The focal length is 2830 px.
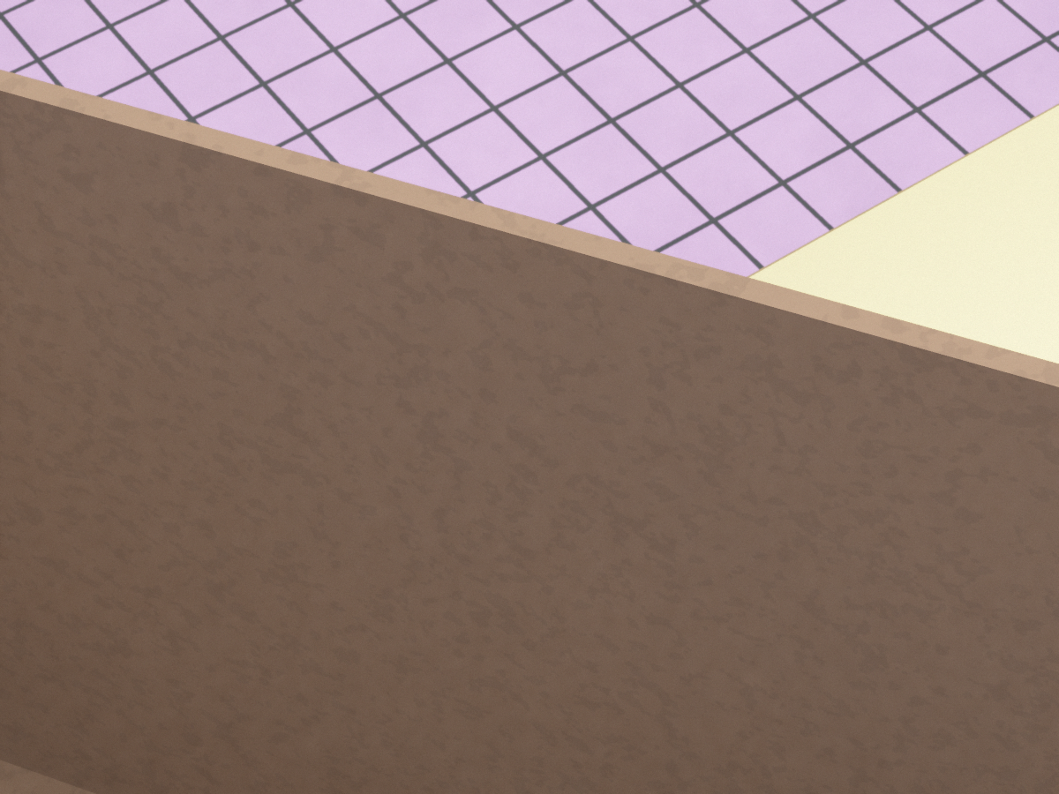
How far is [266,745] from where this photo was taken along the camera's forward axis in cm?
55.7

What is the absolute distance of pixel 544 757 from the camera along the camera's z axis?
1.697 feet

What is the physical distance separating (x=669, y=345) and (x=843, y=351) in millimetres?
28

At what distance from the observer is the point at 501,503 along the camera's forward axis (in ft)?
1.513

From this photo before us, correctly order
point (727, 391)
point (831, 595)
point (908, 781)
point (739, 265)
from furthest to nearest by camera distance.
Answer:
point (739, 265), point (908, 781), point (831, 595), point (727, 391)

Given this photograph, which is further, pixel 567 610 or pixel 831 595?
pixel 567 610

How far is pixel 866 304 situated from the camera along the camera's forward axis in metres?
0.688

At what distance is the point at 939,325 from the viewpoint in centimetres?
68.3

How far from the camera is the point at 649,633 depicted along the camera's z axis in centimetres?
47.3

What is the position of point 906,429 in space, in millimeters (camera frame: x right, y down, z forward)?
(54, 5, 406)

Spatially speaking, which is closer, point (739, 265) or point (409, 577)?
point (409, 577)

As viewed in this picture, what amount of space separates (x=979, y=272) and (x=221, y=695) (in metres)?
0.240

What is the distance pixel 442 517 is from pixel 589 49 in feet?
4.331

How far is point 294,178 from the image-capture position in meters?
0.419

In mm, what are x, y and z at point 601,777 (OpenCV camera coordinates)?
(13, 69, 515)

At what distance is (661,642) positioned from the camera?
1.553 ft

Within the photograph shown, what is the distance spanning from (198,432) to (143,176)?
63 millimetres

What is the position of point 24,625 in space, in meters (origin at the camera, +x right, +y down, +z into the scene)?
(-0.100, 0.045, 0.559)

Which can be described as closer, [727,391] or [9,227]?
[727,391]

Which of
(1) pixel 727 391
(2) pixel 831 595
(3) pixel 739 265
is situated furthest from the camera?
(3) pixel 739 265

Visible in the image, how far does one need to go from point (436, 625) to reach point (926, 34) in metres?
1.323

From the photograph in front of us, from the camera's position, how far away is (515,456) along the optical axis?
0.450 meters
